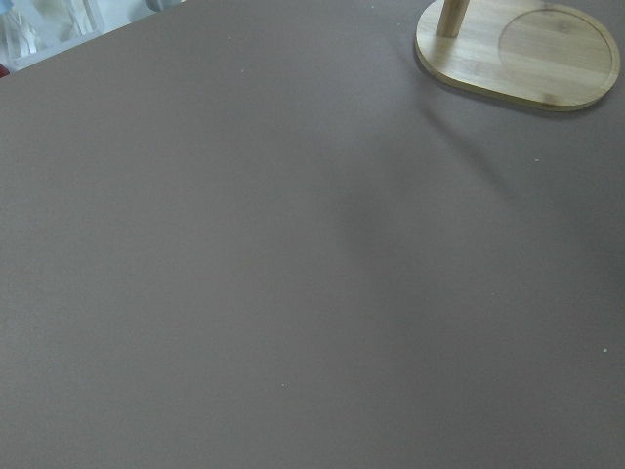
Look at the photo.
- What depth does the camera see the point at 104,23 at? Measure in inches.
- It's about 26.4 inches away.
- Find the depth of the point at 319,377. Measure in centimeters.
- The camera is 39.8 centimeters from the point at 319,377.
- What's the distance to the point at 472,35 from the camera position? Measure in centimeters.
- The point at 472,35 sits about 50.1 centimeters away.
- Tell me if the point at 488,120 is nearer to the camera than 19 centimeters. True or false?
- False.
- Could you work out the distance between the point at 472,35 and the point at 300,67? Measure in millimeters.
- My estimate is 193 millimeters.
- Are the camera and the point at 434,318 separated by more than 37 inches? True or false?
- False.
